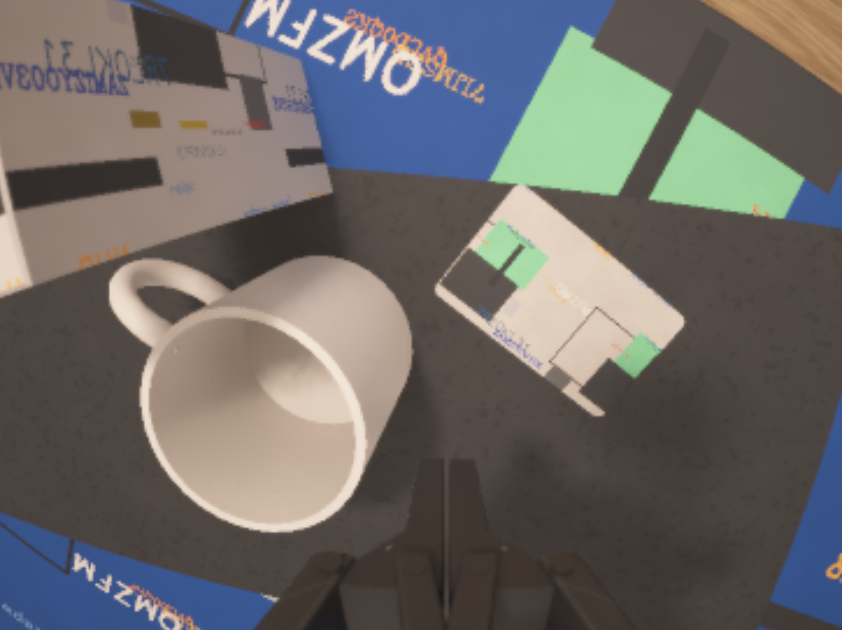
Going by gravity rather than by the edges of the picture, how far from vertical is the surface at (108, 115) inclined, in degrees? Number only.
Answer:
0
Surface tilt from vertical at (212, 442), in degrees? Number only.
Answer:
0
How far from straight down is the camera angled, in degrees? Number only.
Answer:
18
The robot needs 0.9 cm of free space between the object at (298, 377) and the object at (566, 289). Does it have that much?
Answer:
Yes.
